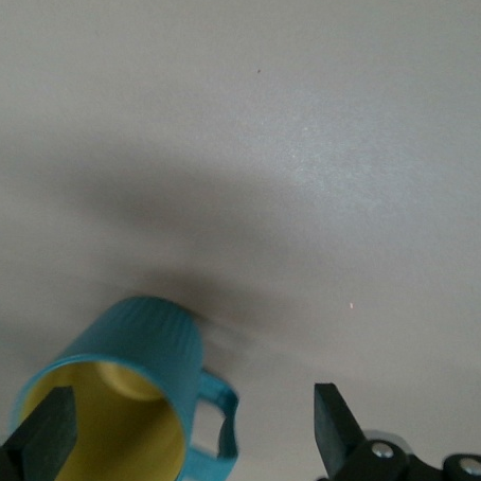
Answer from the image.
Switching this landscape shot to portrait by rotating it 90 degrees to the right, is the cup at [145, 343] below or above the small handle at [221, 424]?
above

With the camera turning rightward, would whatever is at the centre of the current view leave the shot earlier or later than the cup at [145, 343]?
later

